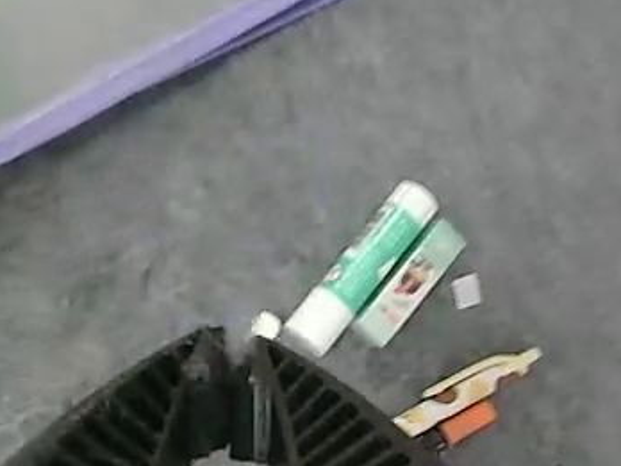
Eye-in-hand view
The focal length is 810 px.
(1) what depth is the spot at pixel 339,141 at
Solution: Around 13.4 in.
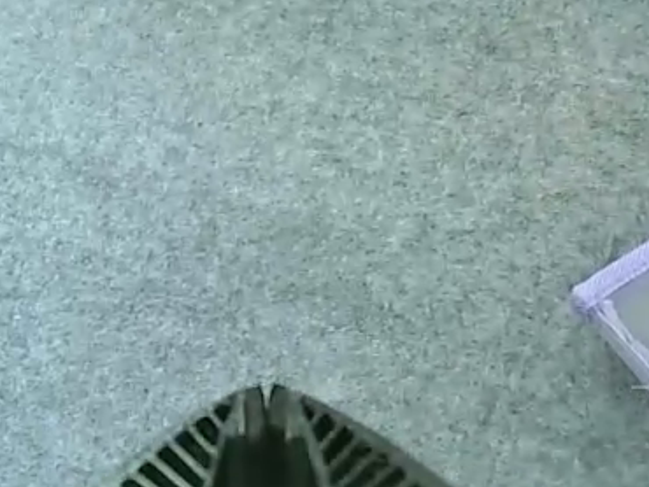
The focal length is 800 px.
(2) what depth is the spot at pixel 300,27 at
Solution: Around 13.1 in.
